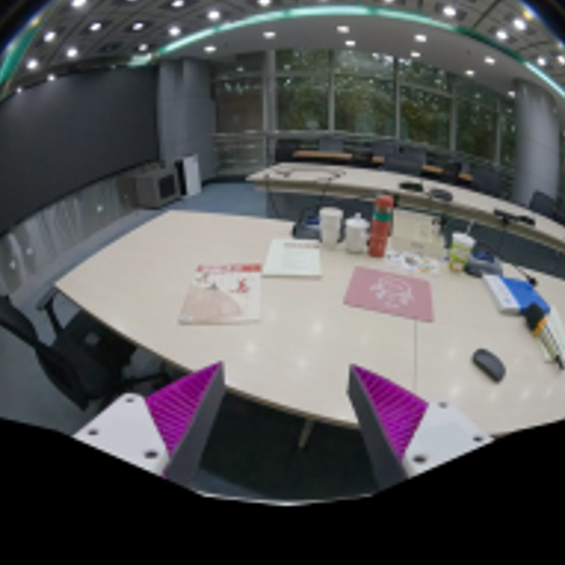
So how far is the large pale conference table seen at <164, 267> from the pink square mat seen at <391, 294>?
A: 0.77m B: 0.20m C: 0.10m D: 0.39m
-> A: 0.77m
Please verify whether the lens is less than 2m from the point at <208, 235>.
A: Yes B: No
-> A: Yes
The small dark computer mouse seen at <489, 365>: more than 0.3m from the lens or not?
A: Yes B: No
-> A: Yes
